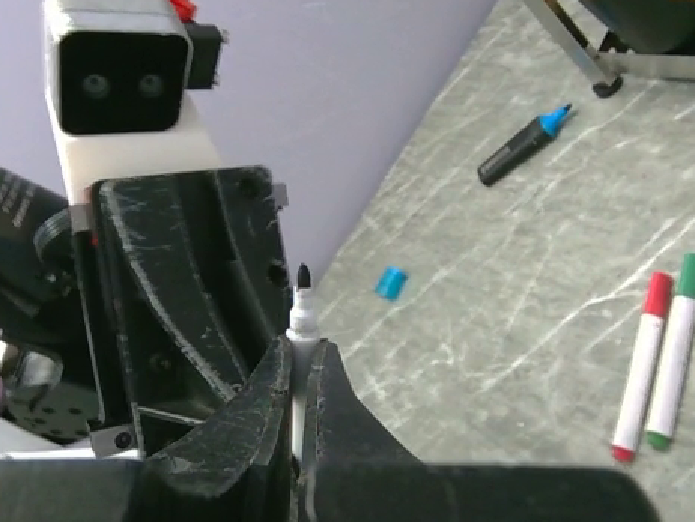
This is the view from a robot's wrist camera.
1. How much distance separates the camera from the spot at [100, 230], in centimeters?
18.8 centimeters
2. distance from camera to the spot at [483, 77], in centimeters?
65.3 centimeters
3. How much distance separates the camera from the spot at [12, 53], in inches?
21.7 inches
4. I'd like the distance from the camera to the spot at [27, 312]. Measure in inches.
9.8 inches
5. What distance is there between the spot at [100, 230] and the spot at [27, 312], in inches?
3.5 inches
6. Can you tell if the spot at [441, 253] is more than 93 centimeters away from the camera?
no
